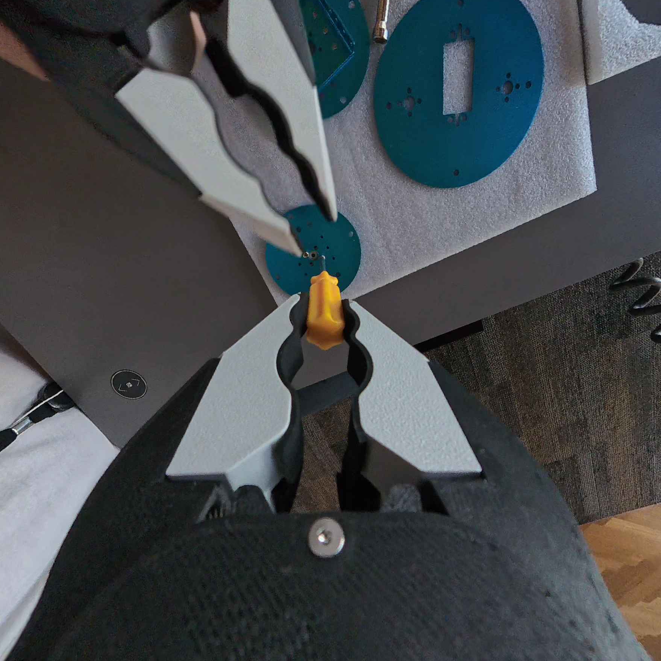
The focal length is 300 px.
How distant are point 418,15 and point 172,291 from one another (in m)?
0.273

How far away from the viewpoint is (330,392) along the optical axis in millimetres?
443

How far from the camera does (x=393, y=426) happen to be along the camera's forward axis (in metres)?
0.074

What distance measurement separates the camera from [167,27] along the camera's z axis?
0.420 feet

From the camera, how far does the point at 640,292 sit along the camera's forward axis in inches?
40.37

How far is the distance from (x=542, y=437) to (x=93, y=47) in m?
1.610

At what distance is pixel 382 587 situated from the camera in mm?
45

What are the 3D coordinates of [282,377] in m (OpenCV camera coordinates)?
(-0.015, 0.014, 0.092)

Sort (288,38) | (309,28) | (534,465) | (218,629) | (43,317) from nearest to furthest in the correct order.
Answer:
1. (218,629)
2. (534,465)
3. (288,38)
4. (309,28)
5. (43,317)

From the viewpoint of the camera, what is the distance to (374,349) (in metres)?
0.100

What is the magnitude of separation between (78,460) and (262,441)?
341 millimetres

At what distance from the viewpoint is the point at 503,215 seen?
0.250 metres

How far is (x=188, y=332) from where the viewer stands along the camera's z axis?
0.938 feet

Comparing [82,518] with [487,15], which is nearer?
[82,518]

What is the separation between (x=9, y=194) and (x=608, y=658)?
378 mm

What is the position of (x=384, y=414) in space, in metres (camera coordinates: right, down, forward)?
(0.014, 0.021, 0.077)

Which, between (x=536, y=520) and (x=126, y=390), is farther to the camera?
(x=126, y=390)

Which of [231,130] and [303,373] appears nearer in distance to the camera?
[231,130]

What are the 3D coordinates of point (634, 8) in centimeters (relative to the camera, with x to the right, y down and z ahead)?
(20.6, -21.8, 20.2)

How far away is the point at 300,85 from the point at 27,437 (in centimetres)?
36.0

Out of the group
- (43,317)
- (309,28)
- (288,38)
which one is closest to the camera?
(288,38)

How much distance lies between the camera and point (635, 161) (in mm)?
239

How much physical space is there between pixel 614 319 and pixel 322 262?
1.289 meters
